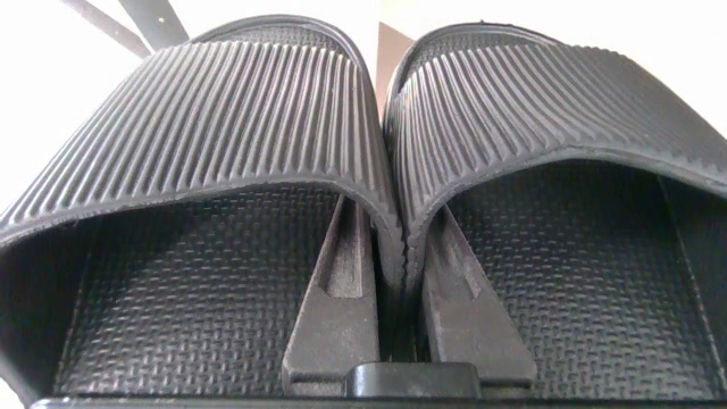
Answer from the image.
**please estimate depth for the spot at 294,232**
11.0 cm

